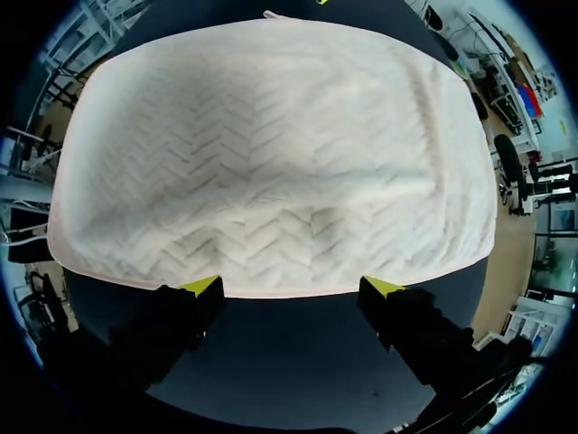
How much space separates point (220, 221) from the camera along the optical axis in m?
0.141

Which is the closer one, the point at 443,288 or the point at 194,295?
the point at 194,295

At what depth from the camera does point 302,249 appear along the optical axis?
14.6 centimetres

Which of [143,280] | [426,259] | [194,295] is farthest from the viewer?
[426,259]

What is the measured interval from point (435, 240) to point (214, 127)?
24.1 centimetres

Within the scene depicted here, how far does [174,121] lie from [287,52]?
0.136 meters

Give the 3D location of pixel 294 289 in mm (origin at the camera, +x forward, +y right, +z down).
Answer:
(145, 1, 61)

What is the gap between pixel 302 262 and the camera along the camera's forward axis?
0.479 ft

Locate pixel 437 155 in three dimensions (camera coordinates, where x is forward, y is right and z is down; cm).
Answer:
(16.1, 16.2, -6.5)

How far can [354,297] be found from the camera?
15.0 cm

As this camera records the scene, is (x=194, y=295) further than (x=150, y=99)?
No

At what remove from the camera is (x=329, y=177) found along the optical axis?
149 millimetres

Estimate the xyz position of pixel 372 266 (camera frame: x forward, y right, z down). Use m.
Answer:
(0.151, 0.069, 0.045)

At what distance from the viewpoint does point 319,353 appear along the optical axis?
0.480 feet

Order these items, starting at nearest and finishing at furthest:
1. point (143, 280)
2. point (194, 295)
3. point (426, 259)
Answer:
point (194, 295), point (143, 280), point (426, 259)

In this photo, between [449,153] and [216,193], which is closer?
[216,193]

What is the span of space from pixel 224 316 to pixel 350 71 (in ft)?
0.886

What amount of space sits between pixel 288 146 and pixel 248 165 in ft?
0.117

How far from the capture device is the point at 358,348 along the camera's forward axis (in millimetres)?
149

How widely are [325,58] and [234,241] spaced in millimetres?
207

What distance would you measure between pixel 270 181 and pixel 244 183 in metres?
0.021

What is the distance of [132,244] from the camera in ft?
0.429

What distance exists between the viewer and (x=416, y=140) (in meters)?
0.159
